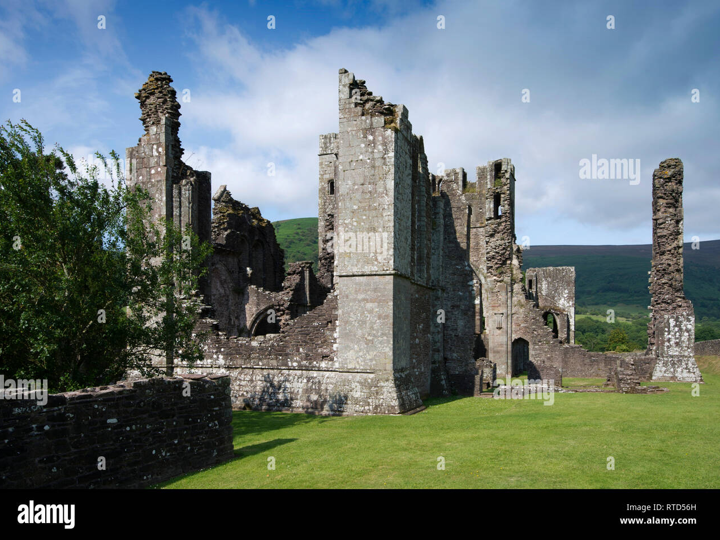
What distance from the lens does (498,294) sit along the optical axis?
27401 mm

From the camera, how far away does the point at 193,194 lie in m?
17.9

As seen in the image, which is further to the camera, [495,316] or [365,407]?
[495,316]

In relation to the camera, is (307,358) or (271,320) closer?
(307,358)

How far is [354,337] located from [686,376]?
17.6 m

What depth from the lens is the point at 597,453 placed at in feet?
27.9

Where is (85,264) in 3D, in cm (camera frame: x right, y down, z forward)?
(-549, -10, 1067)

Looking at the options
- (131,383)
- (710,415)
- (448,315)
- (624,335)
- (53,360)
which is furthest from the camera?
(624,335)

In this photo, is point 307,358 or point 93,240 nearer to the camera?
point 93,240

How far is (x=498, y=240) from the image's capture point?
27729mm

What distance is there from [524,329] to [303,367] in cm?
1872

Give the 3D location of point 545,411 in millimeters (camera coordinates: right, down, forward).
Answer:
(4722, 3599, 13668)

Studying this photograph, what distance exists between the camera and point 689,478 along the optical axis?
7.03 metres

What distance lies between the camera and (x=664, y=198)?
83.9 feet

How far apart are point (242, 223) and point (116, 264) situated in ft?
55.6

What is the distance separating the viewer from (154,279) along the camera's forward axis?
453 inches

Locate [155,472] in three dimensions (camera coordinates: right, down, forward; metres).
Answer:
(-2.88, 2.86, 7.55)

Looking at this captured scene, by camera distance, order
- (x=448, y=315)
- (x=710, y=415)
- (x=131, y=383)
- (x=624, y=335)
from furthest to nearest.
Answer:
(x=624, y=335)
(x=448, y=315)
(x=710, y=415)
(x=131, y=383)

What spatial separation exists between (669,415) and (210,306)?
12.8m

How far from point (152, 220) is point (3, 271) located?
25.6 ft

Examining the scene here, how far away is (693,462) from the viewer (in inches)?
308

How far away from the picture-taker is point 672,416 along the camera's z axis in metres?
12.2

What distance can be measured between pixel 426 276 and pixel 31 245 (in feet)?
37.2
